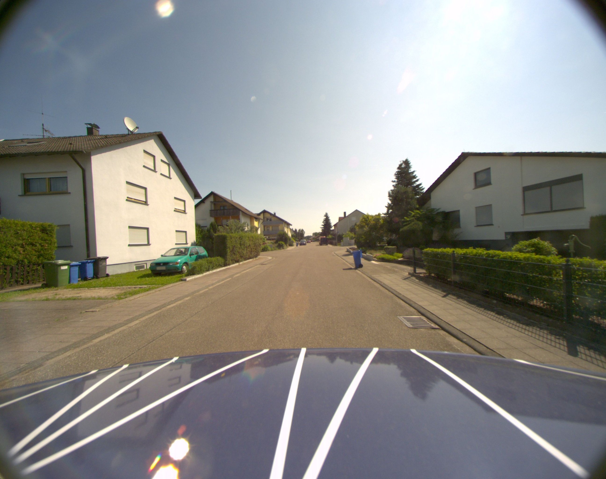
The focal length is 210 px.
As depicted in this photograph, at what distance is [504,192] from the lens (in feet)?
44.4

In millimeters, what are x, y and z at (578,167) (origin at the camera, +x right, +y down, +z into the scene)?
(13223, -3574, 10260)

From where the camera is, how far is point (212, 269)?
1129cm

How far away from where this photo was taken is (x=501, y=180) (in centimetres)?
1377

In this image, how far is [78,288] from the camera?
857 centimetres

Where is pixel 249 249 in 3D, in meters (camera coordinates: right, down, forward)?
(-4.26, 0.60, 16.70)

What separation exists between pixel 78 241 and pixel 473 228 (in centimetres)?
2493

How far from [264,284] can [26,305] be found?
7.01 m

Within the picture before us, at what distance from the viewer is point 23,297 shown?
7477mm

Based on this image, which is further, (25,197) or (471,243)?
(471,243)

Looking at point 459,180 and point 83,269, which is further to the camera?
point 459,180

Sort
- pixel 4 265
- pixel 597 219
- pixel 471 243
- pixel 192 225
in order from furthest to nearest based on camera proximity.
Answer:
pixel 192 225 → pixel 471 243 → pixel 597 219 → pixel 4 265

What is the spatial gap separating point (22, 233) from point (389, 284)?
47.7ft

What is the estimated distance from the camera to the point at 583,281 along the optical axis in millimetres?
3215

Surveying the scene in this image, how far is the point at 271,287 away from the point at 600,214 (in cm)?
1498

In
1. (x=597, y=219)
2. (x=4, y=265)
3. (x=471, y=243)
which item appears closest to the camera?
(x=4, y=265)

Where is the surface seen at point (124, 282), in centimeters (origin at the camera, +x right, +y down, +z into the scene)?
(-820, 185, 970)

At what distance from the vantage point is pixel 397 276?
8586mm

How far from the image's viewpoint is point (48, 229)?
956 centimetres

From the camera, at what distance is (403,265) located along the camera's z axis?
13.2 metres

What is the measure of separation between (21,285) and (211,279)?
24.0 ft

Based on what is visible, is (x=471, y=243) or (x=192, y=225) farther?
(x=192, y=225)

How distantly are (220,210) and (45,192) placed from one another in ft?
87.6
